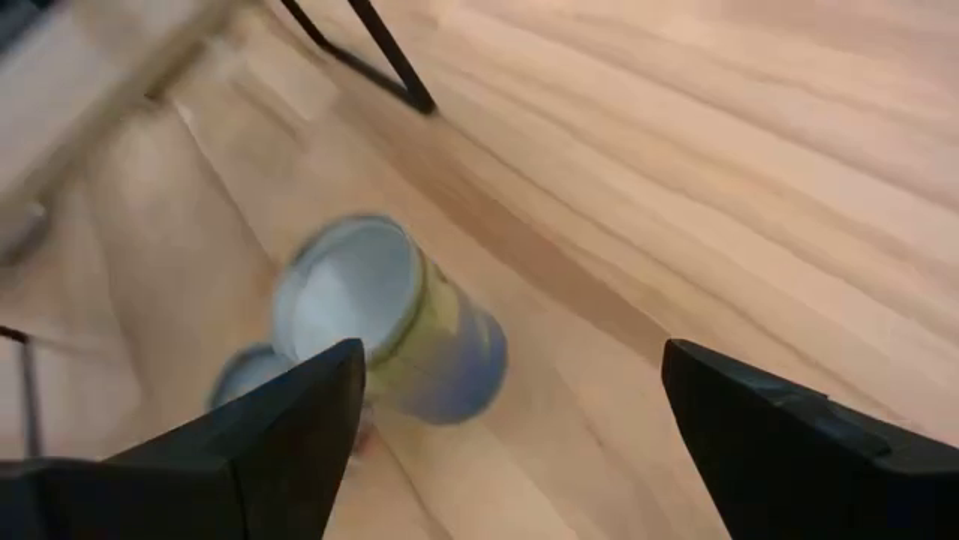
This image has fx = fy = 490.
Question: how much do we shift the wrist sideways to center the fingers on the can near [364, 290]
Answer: 51 mm to the left.

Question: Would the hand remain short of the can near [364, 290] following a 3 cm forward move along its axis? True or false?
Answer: true

